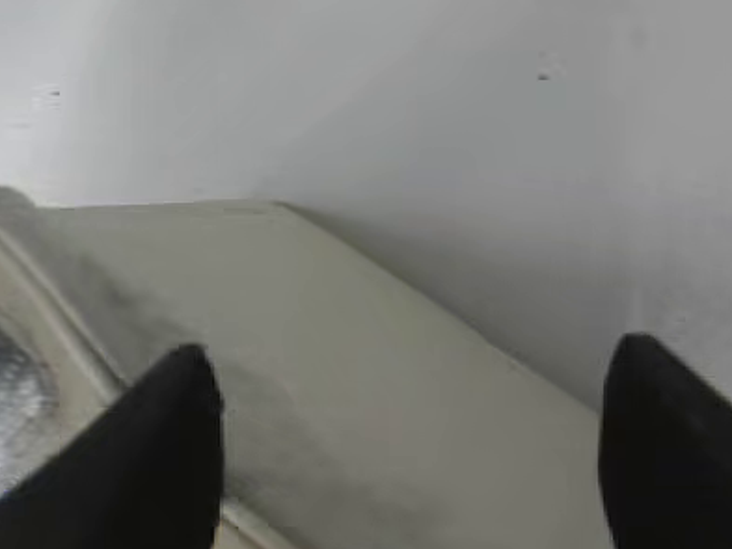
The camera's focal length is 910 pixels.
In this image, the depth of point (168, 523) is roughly 10.2cm.
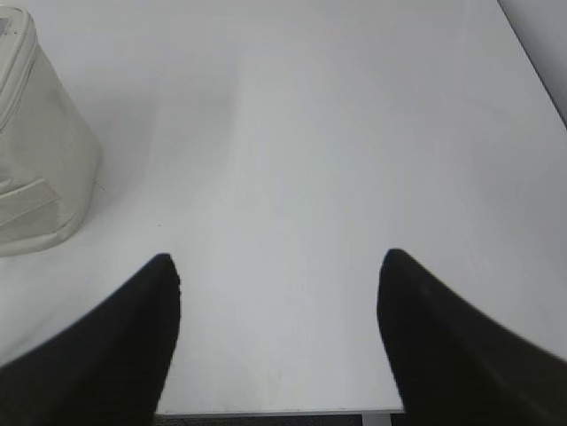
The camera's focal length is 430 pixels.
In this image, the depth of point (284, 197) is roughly 41.9cm.
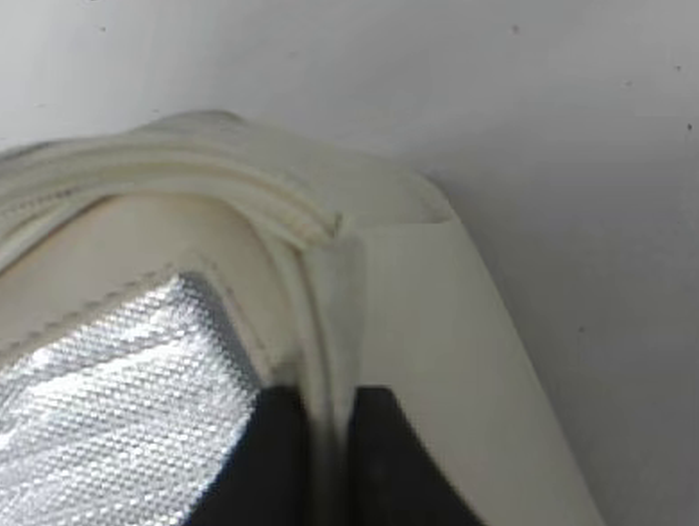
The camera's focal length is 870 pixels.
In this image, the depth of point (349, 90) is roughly 25.7cm.
